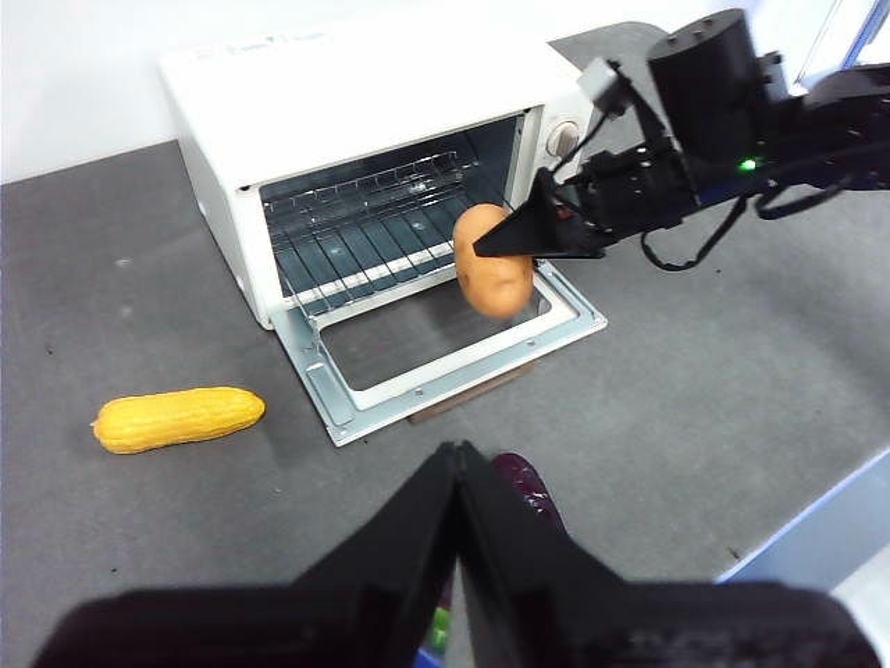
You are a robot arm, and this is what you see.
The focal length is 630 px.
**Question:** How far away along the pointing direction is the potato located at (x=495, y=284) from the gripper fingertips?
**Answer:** 40.7cm

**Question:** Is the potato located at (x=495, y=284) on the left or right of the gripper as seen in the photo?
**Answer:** right

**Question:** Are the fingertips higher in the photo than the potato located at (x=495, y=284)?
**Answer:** no

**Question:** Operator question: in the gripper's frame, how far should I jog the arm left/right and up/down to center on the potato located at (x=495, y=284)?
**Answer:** right 3.3cm, then down 7.5cm

